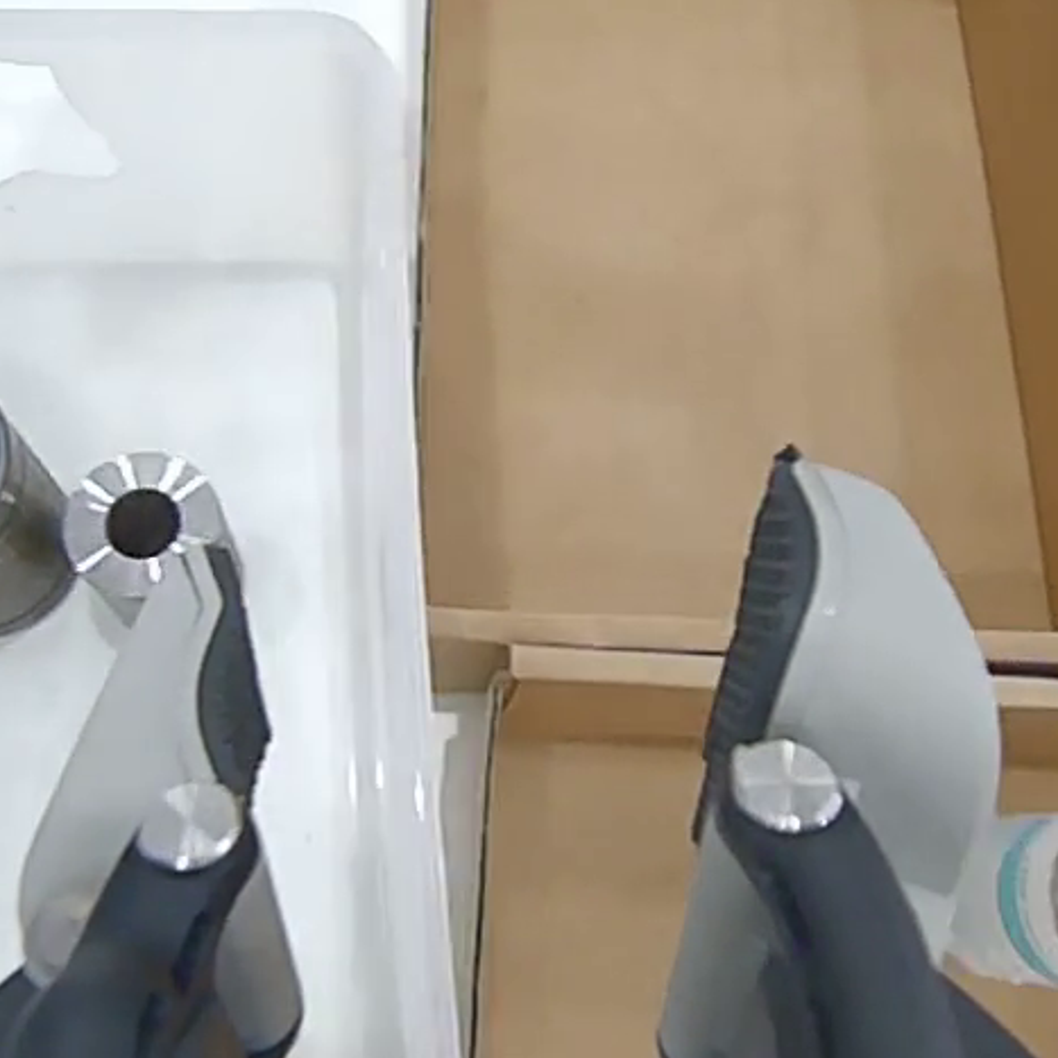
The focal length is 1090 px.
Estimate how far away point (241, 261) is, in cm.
34.1
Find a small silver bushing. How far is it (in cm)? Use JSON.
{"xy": [137, 515], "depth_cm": 27.3}
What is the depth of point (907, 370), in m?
0.364
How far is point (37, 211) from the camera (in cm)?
31.1
